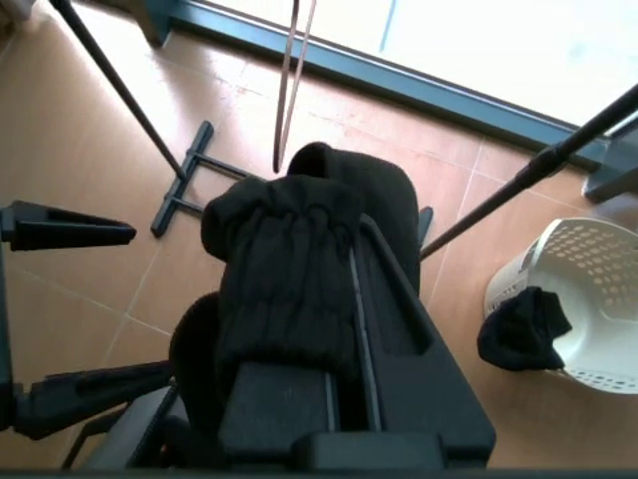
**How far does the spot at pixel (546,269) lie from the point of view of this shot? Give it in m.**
1.30

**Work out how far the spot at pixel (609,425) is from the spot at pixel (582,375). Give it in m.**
0.25

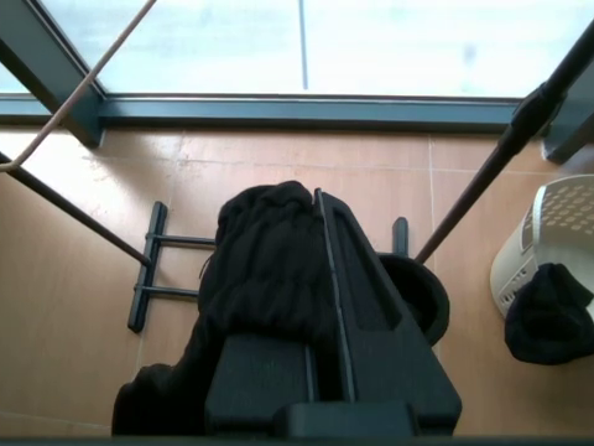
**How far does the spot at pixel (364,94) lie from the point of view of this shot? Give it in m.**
1.33

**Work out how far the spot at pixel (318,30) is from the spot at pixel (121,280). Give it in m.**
0.93

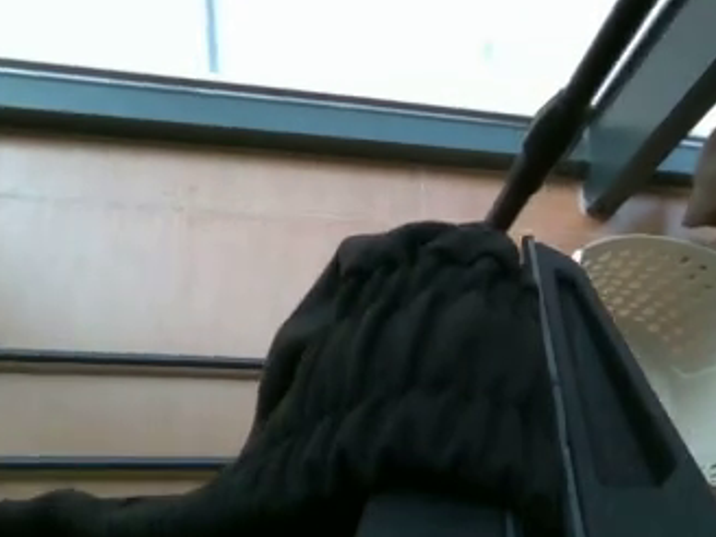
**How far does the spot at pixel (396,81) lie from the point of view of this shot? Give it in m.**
1.38

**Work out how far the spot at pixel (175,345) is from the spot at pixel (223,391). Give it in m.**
0.11

